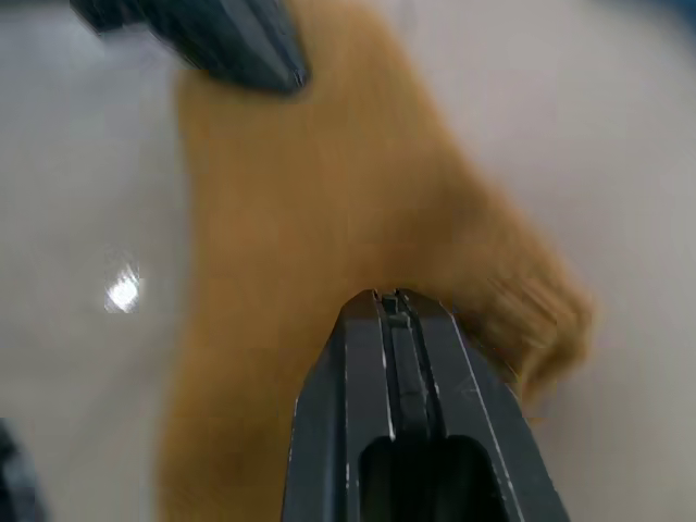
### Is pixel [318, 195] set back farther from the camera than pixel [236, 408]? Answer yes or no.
yes

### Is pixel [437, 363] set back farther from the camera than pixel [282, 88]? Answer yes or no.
no

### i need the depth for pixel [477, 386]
2.4 inches

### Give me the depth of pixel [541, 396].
3.2 inches

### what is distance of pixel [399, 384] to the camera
2.5 inches

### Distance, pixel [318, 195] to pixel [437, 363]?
2.3 inches

